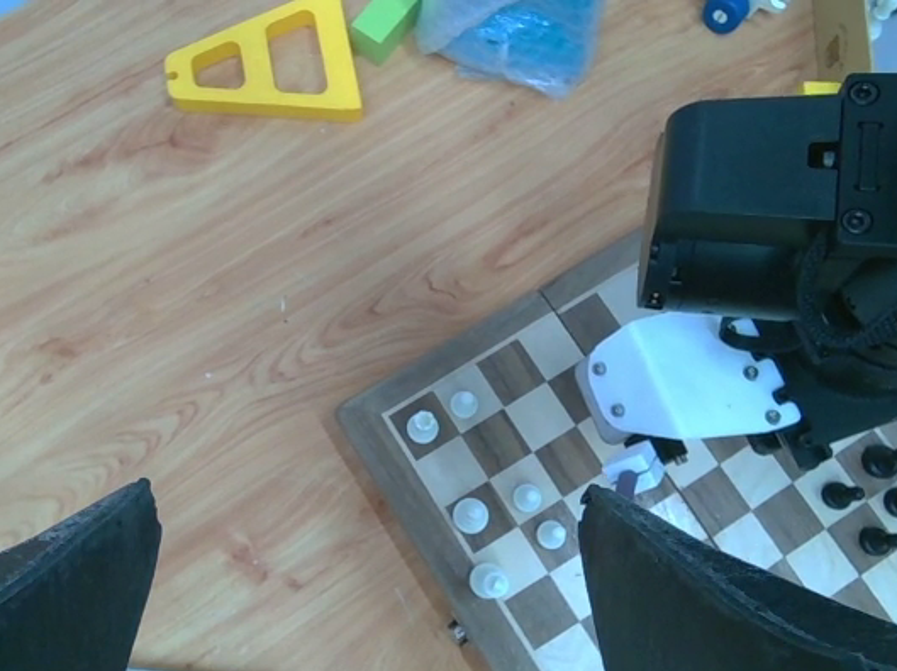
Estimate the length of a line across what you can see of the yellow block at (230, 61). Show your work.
True size ≈ 12.5 cm
Endpoints: (165, 61), (351, 61)
Size in the image = 351 - 165 = 186 px
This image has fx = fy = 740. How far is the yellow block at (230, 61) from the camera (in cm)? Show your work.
Distance from the camera = focal length × true size / size in the image = 740 × 12.5 / 186 = 49.7 cm
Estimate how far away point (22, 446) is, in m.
0.45
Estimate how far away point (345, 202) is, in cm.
48.2
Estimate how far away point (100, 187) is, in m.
0.49
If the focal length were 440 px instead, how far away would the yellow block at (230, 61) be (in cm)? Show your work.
Distance from the camera = focal length × true size / size in the image = 440 × 12.5 / 186 = 29.6 cm
